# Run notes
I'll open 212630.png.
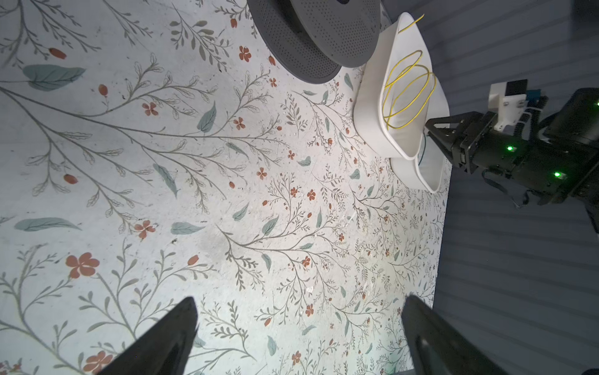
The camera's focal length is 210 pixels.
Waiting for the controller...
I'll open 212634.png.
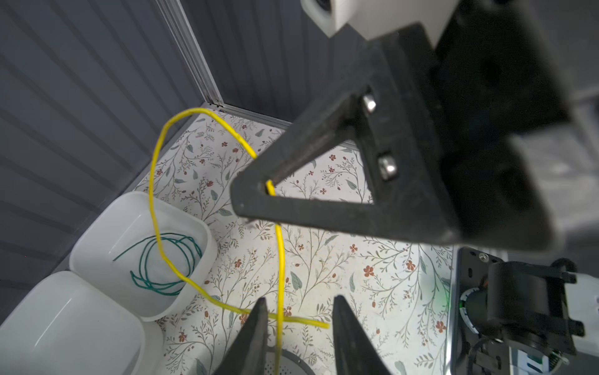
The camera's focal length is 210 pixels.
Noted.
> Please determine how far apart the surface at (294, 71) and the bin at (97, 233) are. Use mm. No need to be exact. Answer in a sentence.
The vector from the surface at (294, 71) to the bin at (97, 233) has a length of 522 millimetres.
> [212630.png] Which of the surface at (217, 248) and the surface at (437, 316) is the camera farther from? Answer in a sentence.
Between the surface at (217, 248) and the surface at (437, 316), the more distant from the lens is the surface at (217, 248).
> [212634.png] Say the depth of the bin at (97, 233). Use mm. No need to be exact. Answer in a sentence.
From the lens, the bin at (97, 233) is about 410 millimetres away.
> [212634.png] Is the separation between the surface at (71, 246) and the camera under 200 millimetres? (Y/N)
N
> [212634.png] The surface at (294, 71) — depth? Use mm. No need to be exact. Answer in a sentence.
The distance between the lens and the surface at (294, 71) is 501 millimetres.
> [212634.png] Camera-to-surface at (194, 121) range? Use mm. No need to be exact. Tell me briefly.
The surface at (194, 121) sits 623 millimetres from the camera.
